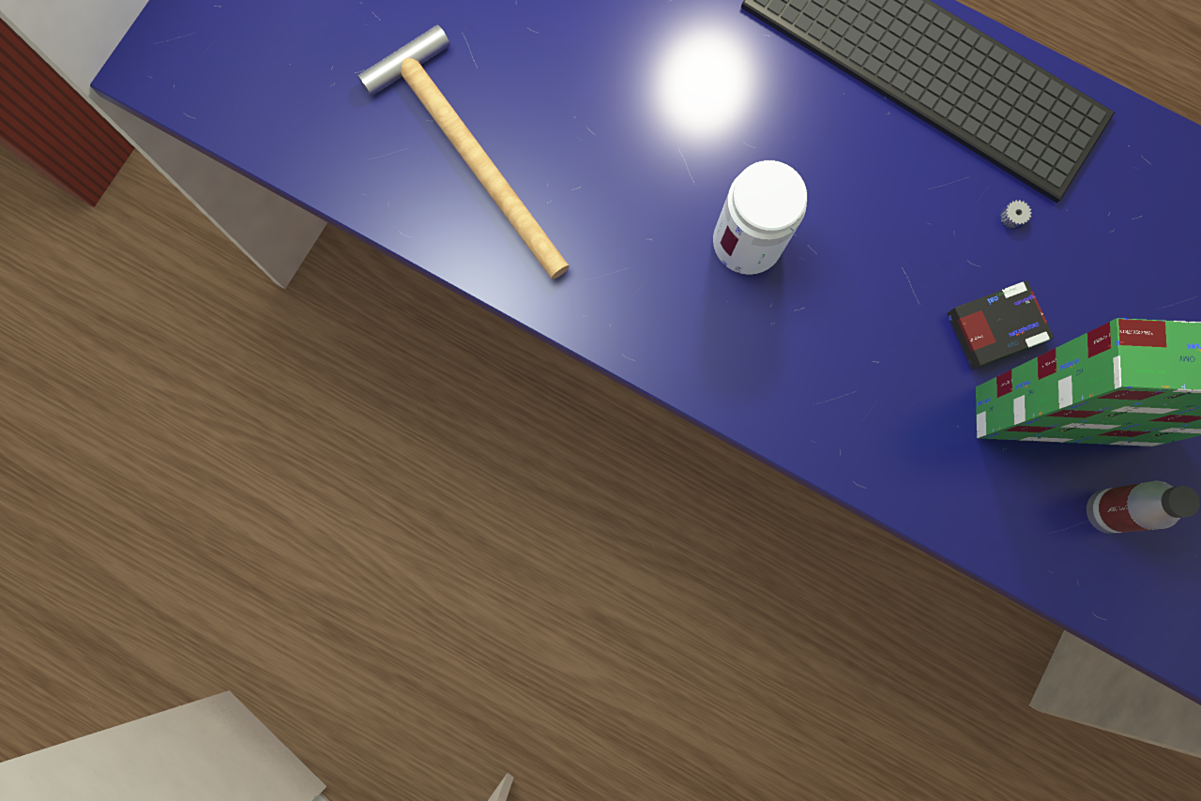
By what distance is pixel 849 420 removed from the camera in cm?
113.5

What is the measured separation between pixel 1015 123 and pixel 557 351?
3.280 feet

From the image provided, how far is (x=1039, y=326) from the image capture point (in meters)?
1.130

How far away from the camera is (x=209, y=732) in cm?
162.9

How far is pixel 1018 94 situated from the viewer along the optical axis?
3.897 ft

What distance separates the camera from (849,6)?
47.42 inches

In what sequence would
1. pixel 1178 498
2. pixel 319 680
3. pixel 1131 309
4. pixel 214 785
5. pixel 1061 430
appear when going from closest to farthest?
pixel 1178 498, pixel 1061 430, pixel 1131 309, pixel 214 785, pixel 319 680

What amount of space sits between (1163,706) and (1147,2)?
146.1 cm

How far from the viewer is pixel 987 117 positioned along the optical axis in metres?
1.185

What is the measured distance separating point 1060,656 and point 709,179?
1222 millimetres

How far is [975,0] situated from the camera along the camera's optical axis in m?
2.121

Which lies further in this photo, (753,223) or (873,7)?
(873,7)

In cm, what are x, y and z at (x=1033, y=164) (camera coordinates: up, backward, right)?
(27.1, -117.3, 49.7)

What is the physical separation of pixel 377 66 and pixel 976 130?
0.693 m

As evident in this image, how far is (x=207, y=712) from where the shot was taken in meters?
1.693

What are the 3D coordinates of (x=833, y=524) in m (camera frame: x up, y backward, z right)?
(-0.234, -1.929, 0.440)

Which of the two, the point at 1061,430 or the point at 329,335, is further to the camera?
the point at 329,335
